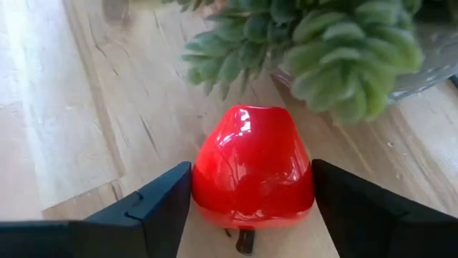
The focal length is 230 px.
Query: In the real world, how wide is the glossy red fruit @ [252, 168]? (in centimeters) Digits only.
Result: 5.0
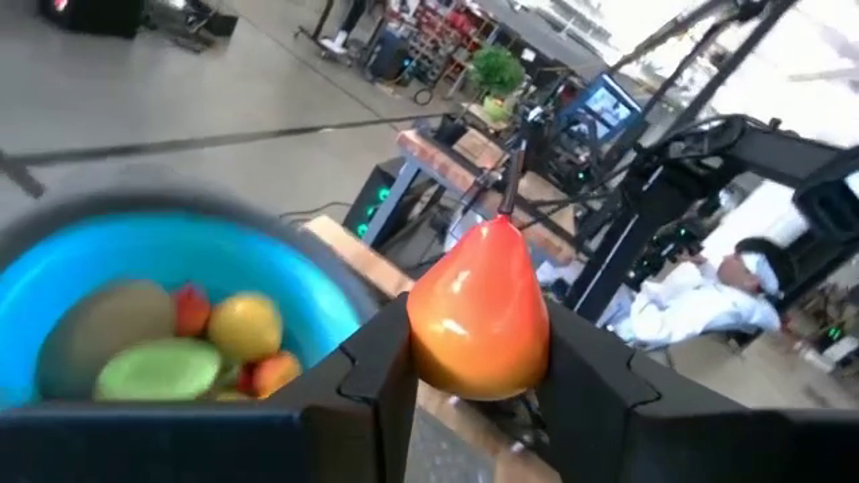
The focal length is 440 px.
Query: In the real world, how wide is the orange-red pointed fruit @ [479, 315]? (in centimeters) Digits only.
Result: 2.6
